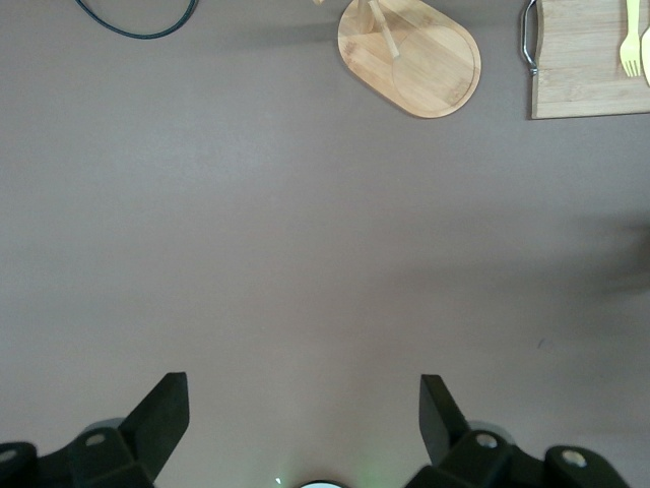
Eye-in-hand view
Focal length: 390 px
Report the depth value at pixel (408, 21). About 556 millimeters
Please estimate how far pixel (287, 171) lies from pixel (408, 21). About 275 millimeters
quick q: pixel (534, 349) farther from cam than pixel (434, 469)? Yes
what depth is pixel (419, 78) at About 570 millimeters
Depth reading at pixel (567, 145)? About 590 millimeters
